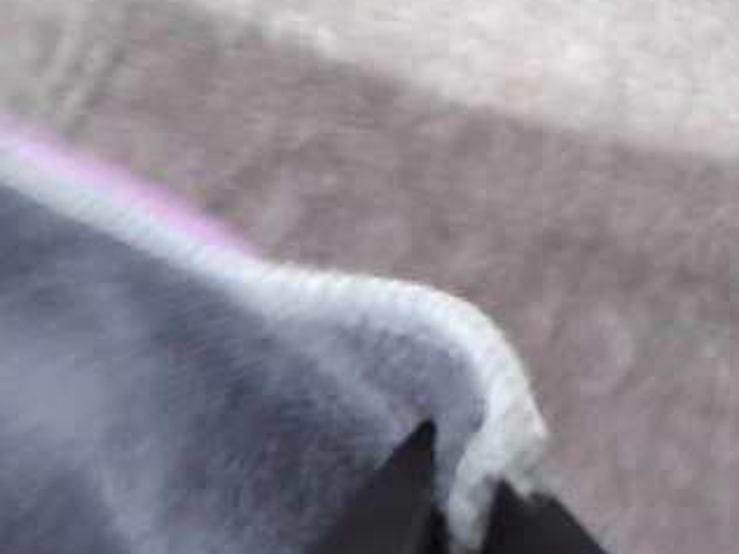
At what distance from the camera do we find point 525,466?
0.364 feet

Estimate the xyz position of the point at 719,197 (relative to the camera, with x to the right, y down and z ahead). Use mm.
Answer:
(60, -14, 177)

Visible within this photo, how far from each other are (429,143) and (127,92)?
88mm

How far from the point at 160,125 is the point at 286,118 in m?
0.037

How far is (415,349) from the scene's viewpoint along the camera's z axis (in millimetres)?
132

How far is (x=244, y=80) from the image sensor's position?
9.48 inches

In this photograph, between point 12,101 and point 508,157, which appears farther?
point 12,101

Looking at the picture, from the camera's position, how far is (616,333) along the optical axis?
0.182m

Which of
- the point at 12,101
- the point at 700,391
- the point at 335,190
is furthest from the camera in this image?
the point at 12,101

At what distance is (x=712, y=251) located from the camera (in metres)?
0.176

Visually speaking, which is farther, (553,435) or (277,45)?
(277,45)

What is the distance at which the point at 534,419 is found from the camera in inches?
4.47

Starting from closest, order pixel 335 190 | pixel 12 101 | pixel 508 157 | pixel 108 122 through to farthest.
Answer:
pixel 508 157 → pixel 335 190 → pixel 108 122 → pixel 12 101

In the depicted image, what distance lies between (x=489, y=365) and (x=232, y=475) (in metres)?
0.085

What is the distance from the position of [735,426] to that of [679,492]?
0.046 ft

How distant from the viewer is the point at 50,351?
0.221 metres

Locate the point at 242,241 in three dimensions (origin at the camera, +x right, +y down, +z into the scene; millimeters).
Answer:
(-27, -8, 231)

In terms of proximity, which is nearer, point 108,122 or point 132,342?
point 132,342

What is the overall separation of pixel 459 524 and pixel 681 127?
104mm

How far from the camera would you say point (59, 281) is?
0.209 meters

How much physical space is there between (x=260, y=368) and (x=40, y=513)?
9.4 cm

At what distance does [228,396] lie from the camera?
18.5 cm

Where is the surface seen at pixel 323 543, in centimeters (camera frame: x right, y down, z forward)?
(-0.4, 2.4, 9.7)
